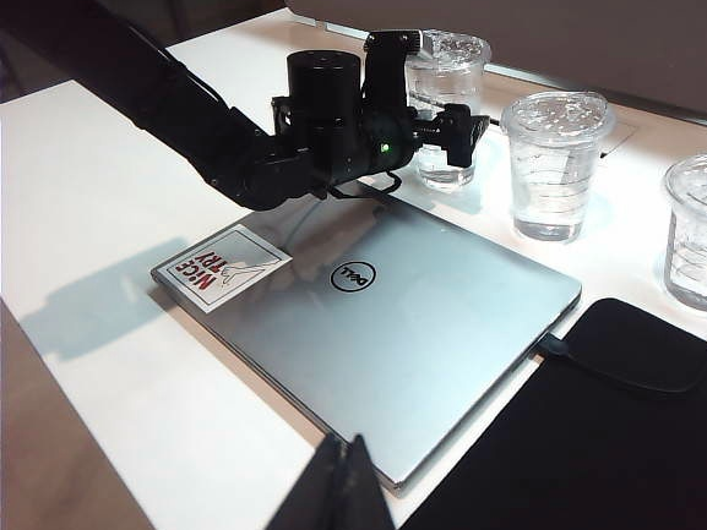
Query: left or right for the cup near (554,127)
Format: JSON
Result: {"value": "right"}
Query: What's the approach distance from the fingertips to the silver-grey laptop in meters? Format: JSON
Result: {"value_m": 0.295}
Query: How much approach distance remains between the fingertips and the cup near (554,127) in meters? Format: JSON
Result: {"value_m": 0.392}
